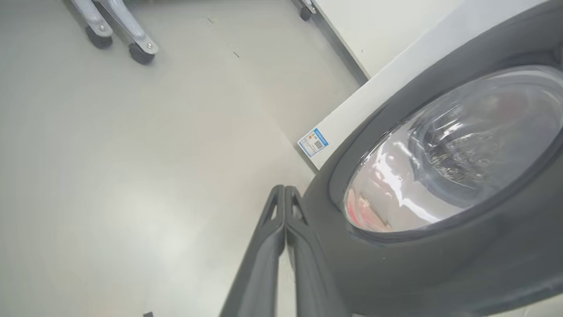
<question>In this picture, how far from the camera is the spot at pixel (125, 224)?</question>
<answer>~428 millimetres</answer>
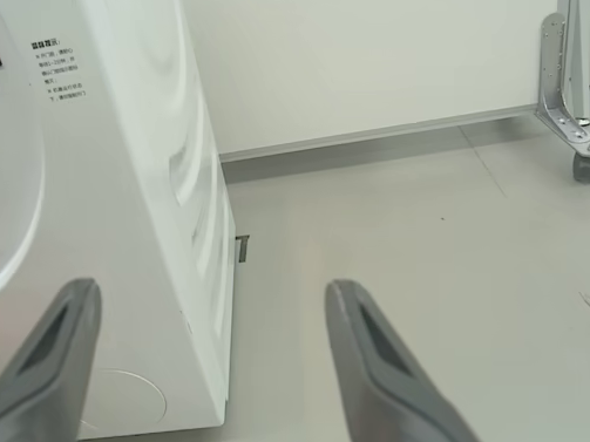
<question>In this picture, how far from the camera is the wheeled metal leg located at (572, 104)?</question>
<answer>~1164 millimetres</answer>
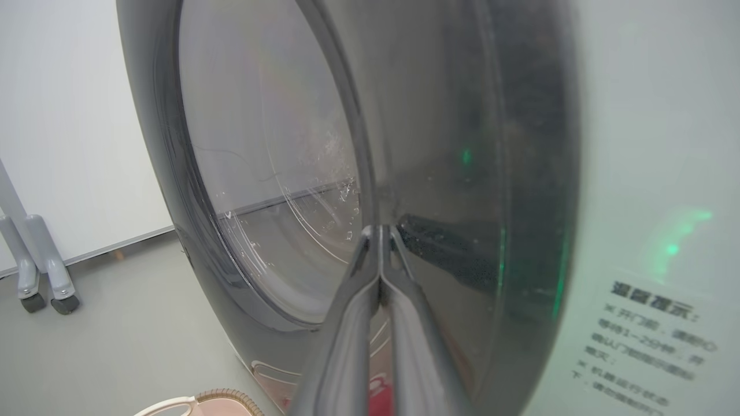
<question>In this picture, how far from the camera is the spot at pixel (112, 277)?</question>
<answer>~958 millimetres</answer>
